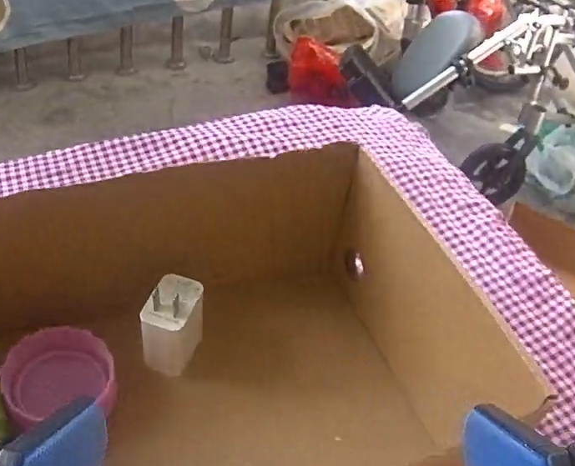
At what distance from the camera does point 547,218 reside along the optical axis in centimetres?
115.9

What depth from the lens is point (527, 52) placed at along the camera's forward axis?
3.576 feet

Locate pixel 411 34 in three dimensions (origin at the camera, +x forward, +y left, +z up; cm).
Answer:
(149.0, -30.6, 49.6)

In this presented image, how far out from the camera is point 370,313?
0.40 metres

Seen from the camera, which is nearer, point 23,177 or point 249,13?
point 23,177

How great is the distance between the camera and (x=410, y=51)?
45.64 inches

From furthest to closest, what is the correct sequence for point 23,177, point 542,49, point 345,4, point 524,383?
point 345,4, point 542,49, point 23,177, point 524,383

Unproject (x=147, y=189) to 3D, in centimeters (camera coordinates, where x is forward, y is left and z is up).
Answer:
(35.6, 8.1, 2.5)

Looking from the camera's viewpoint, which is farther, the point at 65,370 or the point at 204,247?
the point at 204,247

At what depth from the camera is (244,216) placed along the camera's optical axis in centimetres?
39.3

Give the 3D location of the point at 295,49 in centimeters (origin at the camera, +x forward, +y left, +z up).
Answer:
(140.4, -1.9, 42.3)

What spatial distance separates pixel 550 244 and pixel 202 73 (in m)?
1.00

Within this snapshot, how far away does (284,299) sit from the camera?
424mm

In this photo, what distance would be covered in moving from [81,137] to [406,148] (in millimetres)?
988

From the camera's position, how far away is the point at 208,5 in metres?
1.55

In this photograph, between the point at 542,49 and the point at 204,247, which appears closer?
the point at 204,247

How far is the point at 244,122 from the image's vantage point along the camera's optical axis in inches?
23.22

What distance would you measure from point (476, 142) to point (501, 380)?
4.345 feet

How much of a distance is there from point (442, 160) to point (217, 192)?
0.28 m

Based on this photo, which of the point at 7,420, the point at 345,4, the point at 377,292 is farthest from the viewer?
the point at 345,4

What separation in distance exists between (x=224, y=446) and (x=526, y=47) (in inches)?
39.78

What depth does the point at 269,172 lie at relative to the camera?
381mm

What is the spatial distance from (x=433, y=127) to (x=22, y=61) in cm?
105.7
